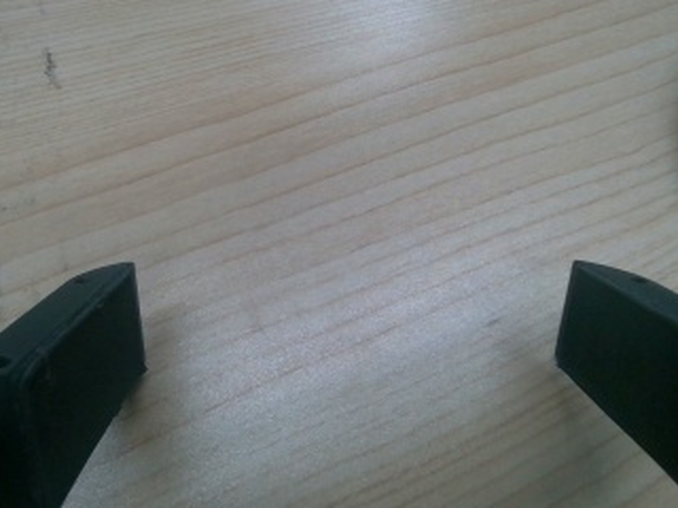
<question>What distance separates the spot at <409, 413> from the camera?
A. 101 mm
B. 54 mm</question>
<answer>A. 101 mm</answer>
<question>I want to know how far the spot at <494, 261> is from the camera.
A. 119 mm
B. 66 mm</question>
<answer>A. 119 mm</answer>
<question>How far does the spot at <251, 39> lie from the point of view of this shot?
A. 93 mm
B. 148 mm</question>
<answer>B. 148 mm</answer>
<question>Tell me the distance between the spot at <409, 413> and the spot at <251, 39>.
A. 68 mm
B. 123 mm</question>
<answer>B. 123 mm</answer>
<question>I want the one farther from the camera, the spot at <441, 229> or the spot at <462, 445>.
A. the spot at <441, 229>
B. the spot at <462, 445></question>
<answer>A. the spot at <441, 229></answer>
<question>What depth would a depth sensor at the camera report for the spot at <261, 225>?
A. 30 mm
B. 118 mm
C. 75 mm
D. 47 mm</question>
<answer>B. 118 mm</answer>
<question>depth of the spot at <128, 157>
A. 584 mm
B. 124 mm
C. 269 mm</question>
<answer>B. 124 mm</answer>
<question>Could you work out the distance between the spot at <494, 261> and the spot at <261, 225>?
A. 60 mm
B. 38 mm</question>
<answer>A. 60 mm</answer>
